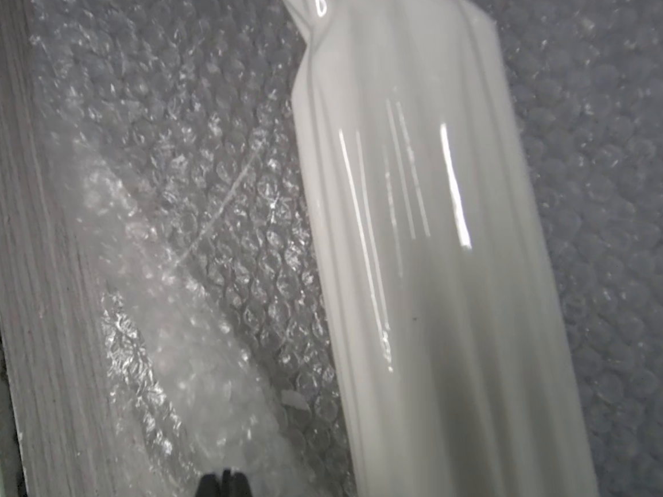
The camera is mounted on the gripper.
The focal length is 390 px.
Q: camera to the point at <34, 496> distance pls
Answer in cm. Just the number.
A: 12.7
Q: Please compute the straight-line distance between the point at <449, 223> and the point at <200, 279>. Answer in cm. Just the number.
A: 9.1
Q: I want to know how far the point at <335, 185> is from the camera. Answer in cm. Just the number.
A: 11.1
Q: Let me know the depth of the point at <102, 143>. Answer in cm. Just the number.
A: 14.8
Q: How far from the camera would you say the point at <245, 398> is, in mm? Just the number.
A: 144
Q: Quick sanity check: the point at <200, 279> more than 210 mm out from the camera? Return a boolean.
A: False
